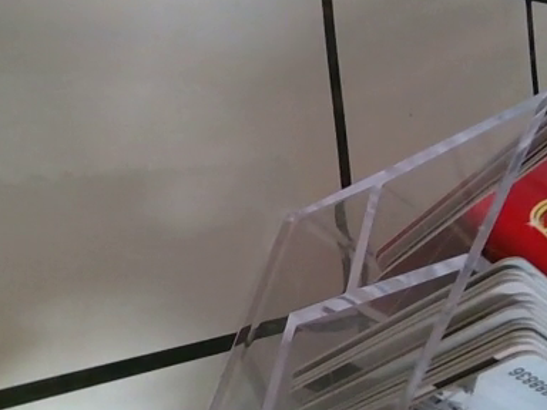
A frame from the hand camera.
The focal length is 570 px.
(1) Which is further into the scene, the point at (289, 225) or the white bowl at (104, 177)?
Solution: not found
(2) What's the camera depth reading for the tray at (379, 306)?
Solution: roughly 114 mm
